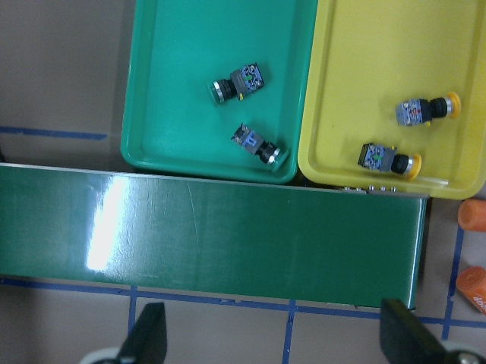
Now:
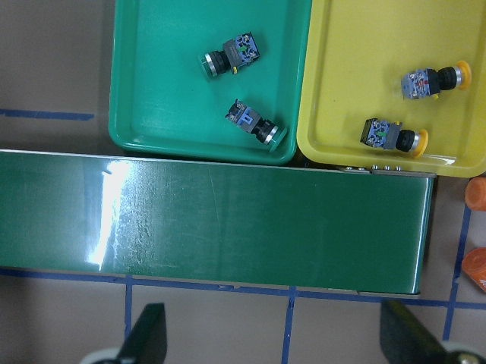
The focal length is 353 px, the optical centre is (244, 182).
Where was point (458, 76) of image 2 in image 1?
[448, 106]
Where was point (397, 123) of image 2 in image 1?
[392, 148]
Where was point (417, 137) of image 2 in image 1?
[411, 161]
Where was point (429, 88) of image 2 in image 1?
[421, 116]
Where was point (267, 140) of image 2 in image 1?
[270, 161]
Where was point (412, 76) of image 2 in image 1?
[406, 105]
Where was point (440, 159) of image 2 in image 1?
[433, 181]
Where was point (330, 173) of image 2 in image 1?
[329, 193]
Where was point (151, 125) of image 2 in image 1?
[161, 145]
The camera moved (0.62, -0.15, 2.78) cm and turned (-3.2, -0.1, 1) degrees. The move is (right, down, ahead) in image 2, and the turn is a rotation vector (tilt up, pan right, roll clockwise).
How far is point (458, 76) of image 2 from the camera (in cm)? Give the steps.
In image 1: (448, 106)
Lens distortion: small
Corrected for the turn = (448, 106) rotated by (3.2, 0.1, -1) degrees = (450, 81)
Disparity in x = 450 − 458 = -8 px, too small to triangulate
Depth by eye ≈ 44.6 cm
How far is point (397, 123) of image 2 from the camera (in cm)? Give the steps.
In image 1: (392, 148)
Lens distortion: small
Corrected for the turn = (392, 148) rotated by (3.2, 0.1, -1) degrees = (393, 125)
Disparity in x = 393 − 397 = -4 px, too small to triangulate
Depth by eye ≈ 46.3 cm
